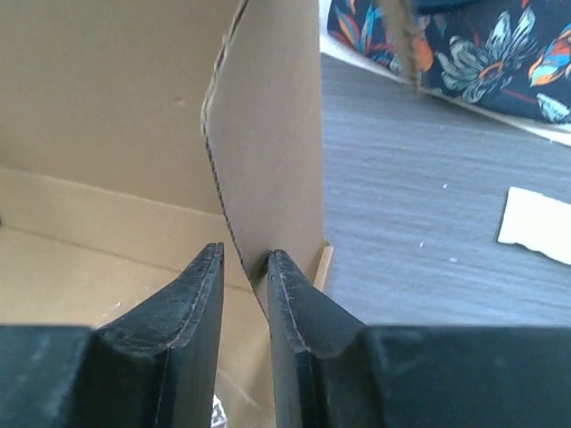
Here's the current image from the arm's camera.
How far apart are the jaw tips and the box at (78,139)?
11.5 cm
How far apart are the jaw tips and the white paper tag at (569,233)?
24.7 cm
